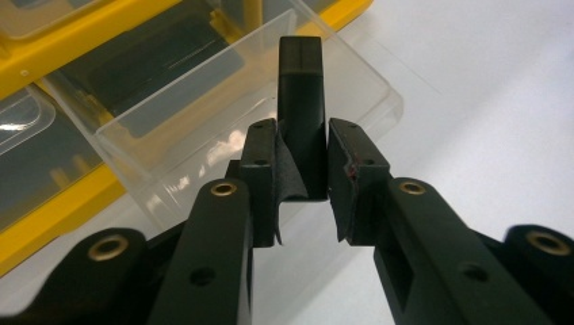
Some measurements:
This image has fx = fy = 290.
What's the distance from my viewpoint to the black block @ x=302, y=115 (inches)?
=> 4.8 inches
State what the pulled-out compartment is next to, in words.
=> A yellow-framed storage unit
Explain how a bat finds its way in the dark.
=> Many bats make high-pitched calls and listen for the echoes.
What is the depth value of the spot at pixel x=408, y=241 (inches)?
=> 2.6 inches
Determine whether the spot at pixel x=387, y=243 or the spot at pixel x=515, y=152 is closer to the camera.
=> The spot at pixel x=387, y=243
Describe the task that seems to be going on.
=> A gripper seems to be moving a small item into or out of an open drawer.
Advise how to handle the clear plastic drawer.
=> Gently, without squeezing its thin walls
